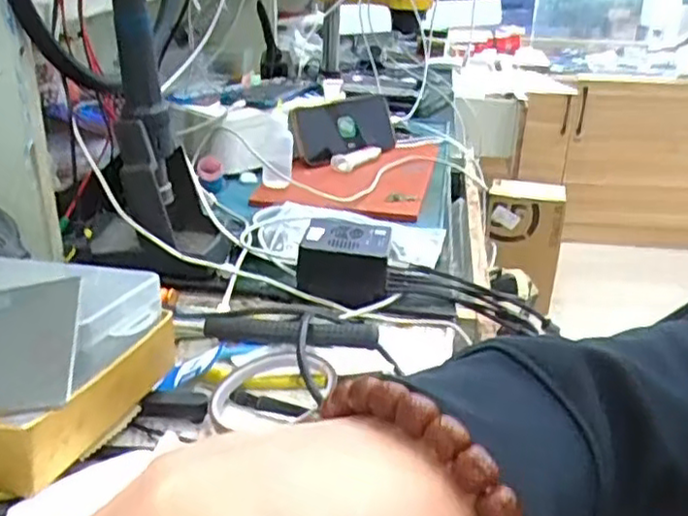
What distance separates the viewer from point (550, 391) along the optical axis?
0.234 metres

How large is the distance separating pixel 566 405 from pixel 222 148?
2.393 feet

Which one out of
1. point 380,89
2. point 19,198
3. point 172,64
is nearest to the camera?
point 19,198

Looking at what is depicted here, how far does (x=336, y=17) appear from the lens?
4.858 ft

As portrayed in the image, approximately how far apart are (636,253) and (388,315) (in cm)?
239.6

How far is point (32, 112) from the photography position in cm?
59.2

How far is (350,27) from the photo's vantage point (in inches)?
58.17

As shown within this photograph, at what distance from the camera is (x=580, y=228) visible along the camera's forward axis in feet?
9.034

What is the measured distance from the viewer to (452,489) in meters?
0.187

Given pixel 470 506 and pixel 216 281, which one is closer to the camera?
pixel 470 506

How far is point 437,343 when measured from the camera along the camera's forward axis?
2.063 feet

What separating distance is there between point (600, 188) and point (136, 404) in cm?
249.5

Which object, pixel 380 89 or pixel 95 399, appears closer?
pixel 95 399

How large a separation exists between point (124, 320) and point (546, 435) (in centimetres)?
29.2

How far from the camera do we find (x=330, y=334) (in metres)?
0.548

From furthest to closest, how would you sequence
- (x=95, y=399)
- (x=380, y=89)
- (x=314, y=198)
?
1. (x=380, y=89)
2. (x=314, y=198)
3. (x=95, y=399)

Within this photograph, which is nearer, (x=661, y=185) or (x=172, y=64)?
(x=172, y=64)

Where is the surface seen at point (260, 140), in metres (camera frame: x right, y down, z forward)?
(-0.101, -0.143, 0.854)

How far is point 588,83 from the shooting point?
2.455 m

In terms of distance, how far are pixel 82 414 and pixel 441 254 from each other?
1.355ft

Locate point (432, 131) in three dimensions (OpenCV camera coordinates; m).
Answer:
(0.150, -0.215, 1.199)

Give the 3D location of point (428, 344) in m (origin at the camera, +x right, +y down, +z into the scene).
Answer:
(0.075, 0.077, 0.628)

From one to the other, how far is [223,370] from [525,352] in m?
0.336
